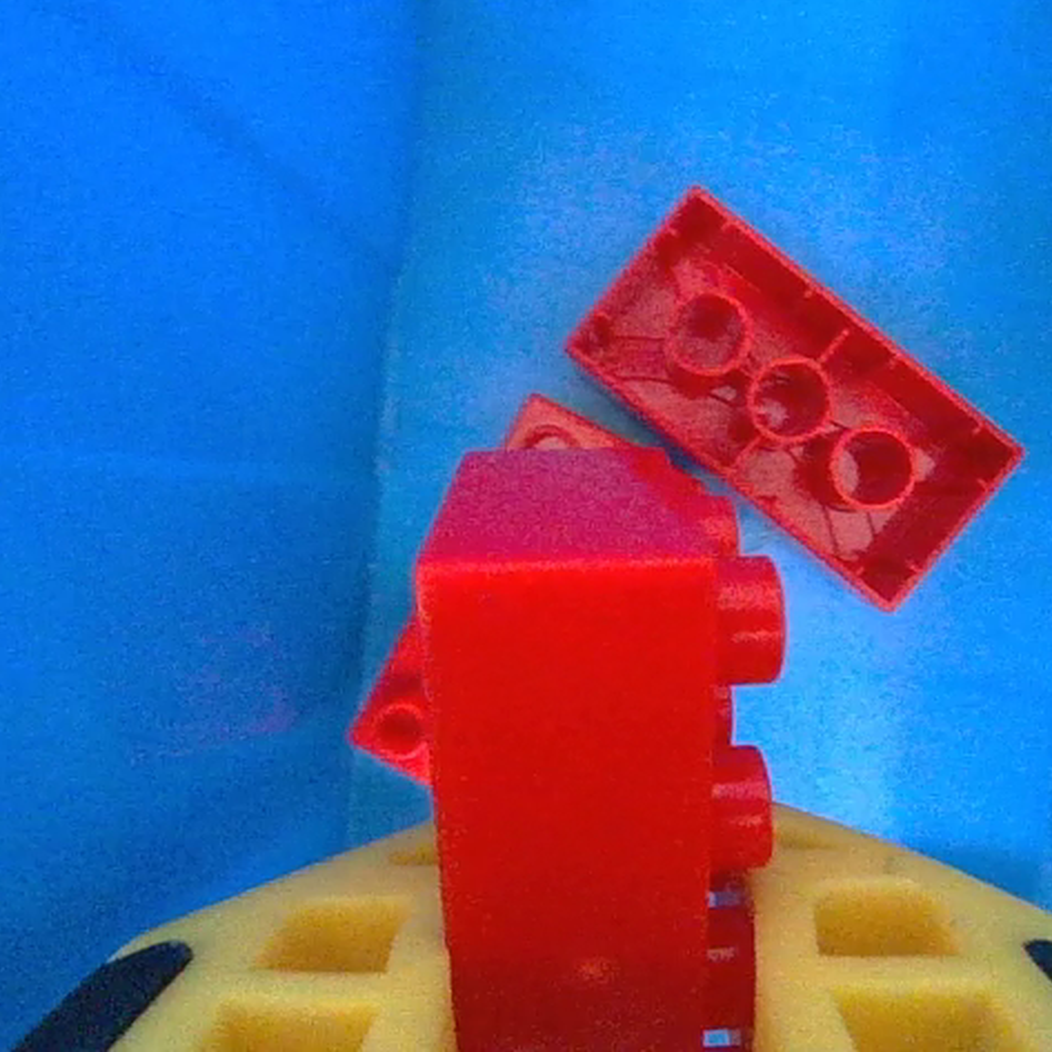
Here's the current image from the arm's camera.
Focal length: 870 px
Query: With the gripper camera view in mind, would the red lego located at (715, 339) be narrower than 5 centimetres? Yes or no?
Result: yes
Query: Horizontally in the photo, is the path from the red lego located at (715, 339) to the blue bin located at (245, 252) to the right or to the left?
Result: left
